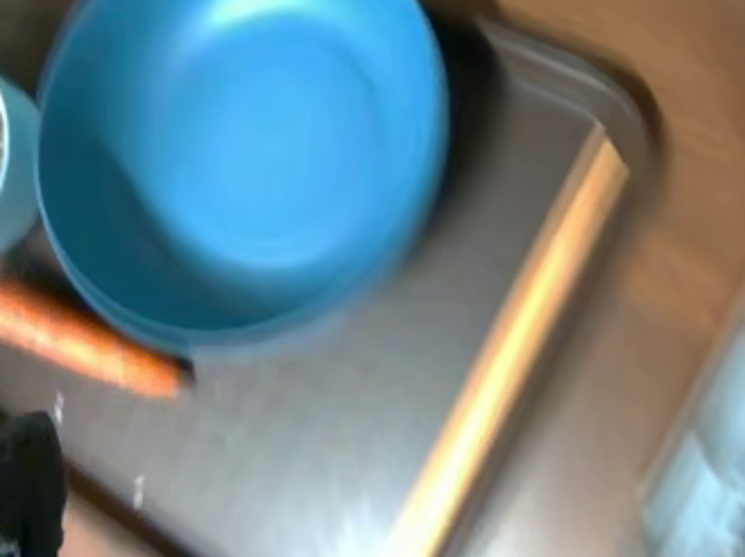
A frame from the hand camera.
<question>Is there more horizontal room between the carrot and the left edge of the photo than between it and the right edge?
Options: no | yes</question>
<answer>no</answer>
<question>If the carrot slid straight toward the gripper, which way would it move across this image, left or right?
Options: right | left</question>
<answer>right</answer>
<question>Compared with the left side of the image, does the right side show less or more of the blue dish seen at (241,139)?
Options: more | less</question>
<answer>less</answer>
